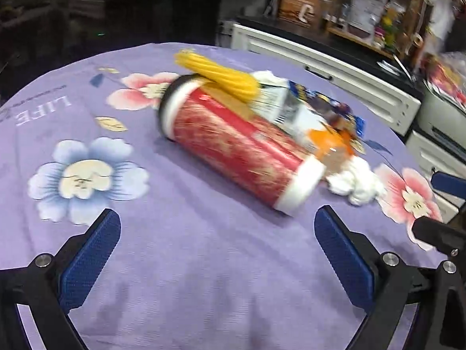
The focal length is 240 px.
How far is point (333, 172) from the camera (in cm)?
25.9
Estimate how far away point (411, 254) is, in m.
0.194
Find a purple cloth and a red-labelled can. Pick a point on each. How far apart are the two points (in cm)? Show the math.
Purple cloth: at (215, 290), depth ~ 16.8 cm
Red-labelled can: at (197, 115), depth ~ 23.7 cm
Offset in the image plane ~ 14.5 cm
Depth offset = 23.7 - 16.8 = 6.9 cm
Straight-line distance = sqrt(offset in the image plane**2 + depth offset**2) = sqrt(14.5**2 + 6.9**2) = 16.1 cm
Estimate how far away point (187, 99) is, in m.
0.243
